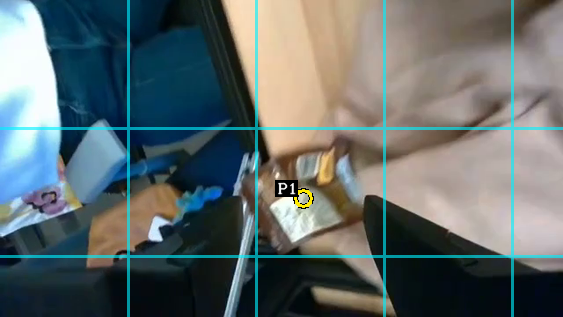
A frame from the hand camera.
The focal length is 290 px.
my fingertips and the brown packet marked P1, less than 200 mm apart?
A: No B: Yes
B: Yes
